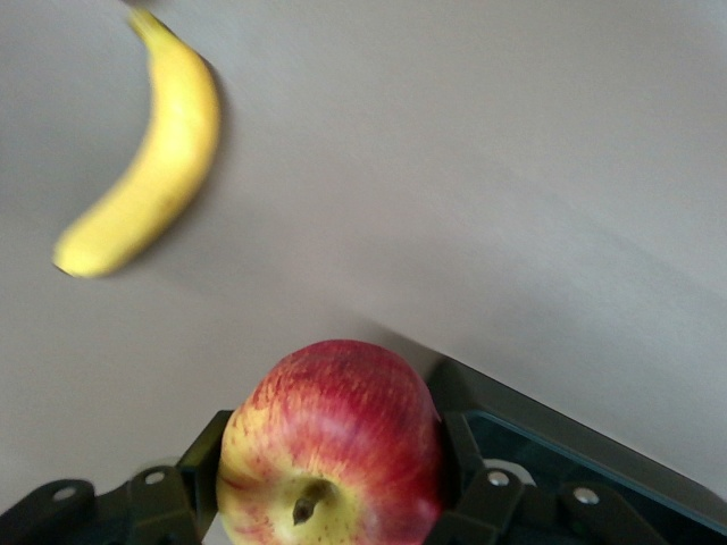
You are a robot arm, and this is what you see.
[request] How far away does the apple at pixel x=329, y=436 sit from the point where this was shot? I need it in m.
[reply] about 0.118 metres
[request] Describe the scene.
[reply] A red and yellow apple sits between the black fingers of a gripper at the bottom of the view. A yellow banana lies on a plain grey surface at the upper left. A dark object with a straight black edge is at the lower right.
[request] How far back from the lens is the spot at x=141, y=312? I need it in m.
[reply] about 0.353 metres
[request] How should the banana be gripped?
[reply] Gently, around its middle
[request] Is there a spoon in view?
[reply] No, there is no spoon in view.
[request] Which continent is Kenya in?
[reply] Africa
